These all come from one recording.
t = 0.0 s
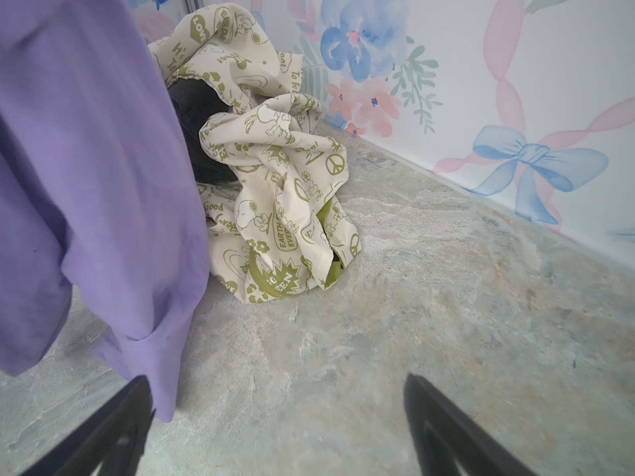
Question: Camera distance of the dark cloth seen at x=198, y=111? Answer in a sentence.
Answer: The dark cloth seen at x=198, y=111 has a depth from the camera of 0.314 m.

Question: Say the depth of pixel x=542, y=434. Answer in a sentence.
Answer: Pixel x=542, y=434 sits 0.313 m from the camera.

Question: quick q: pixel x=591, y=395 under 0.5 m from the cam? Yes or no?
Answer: Yes.

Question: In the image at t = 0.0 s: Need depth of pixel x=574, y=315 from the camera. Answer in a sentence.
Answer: Pixel x=574, y=315 lies at roughly 0.384 m from the camera.

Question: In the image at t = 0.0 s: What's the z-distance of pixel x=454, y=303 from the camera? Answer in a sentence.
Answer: Pixel x=454, y=303 lies at roughly 0.377 m from the camera.

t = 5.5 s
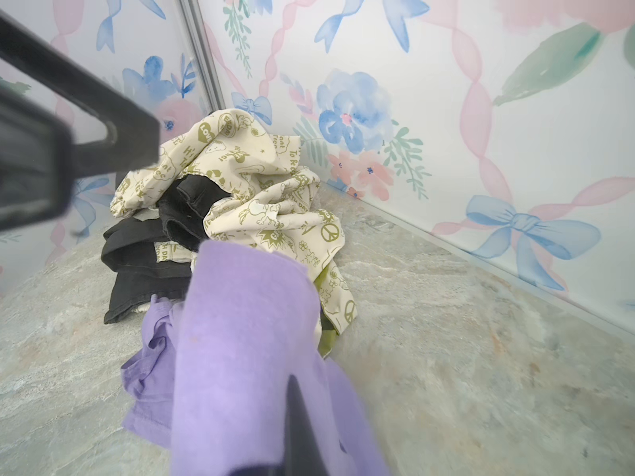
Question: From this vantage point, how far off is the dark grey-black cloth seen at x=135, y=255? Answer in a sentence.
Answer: Seen from the camera, the dark grey-black cloth seen at x=135, y=255 lies at a depth of 0.409 m.

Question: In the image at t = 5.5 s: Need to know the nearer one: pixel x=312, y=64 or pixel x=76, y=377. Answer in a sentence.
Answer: Comparing pixel x=312, y=64 with pixel x=76, y=377, the nearer to the camera is pixel x=76, y=377.

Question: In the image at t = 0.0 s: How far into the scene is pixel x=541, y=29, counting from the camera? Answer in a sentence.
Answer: The distance from the camera to pixel x=541, y=29 is 0.337 m.

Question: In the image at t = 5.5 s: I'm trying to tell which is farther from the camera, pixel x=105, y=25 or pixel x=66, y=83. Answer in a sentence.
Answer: Comparing pixel x=66, y=83 and pixel x=105, y=25, the more distant object is pixel x=105, y=25.

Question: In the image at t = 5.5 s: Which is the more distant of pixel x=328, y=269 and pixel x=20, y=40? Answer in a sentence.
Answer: Of pixel x=328, y=269 and pixel x=20, y=40, the one with the larger depth is pixel x=328, y=269.

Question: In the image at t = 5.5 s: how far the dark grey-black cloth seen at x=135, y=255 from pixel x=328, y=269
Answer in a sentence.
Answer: The estimated distance from pixel x=328, y=269 to the dark grey-black cloth seen at x=135, y=255 is 0.322 m.

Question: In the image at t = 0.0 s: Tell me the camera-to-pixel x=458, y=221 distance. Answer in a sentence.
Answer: The range from the camera to pixel x=458, y=221 is 0.443 m.

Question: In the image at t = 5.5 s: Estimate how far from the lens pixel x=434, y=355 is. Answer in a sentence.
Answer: From the lens, pixel x=434, y=355 is about 0.384 m away.

